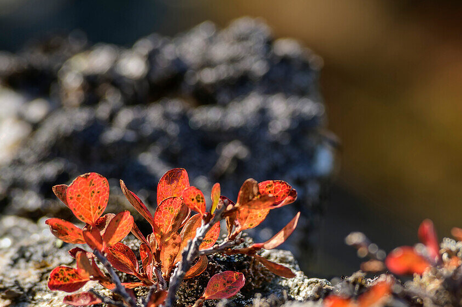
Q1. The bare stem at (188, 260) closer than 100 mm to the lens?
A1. No

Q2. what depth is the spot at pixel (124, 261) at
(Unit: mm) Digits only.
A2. 253

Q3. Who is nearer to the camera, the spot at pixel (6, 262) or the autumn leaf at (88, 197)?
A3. autumn leaf at (88, 197)

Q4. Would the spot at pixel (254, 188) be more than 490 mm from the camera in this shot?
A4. No

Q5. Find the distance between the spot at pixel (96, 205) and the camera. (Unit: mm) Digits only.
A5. 233

